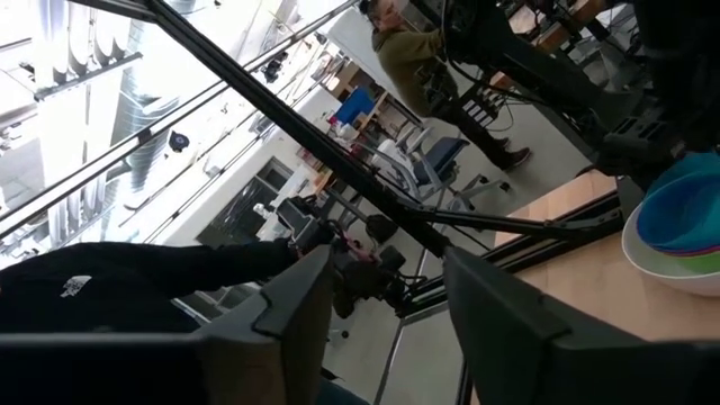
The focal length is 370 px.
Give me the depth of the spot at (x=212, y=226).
The depth is 466.0 cm.

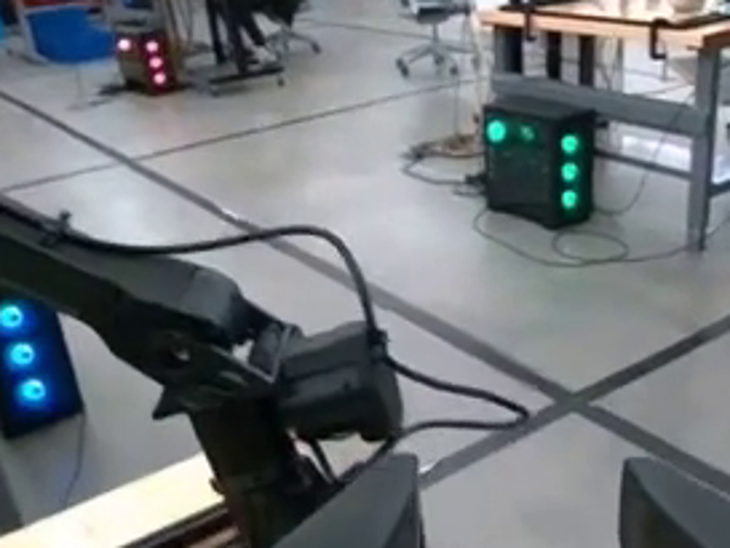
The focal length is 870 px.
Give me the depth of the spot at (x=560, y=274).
The depth is 316.9 cm.

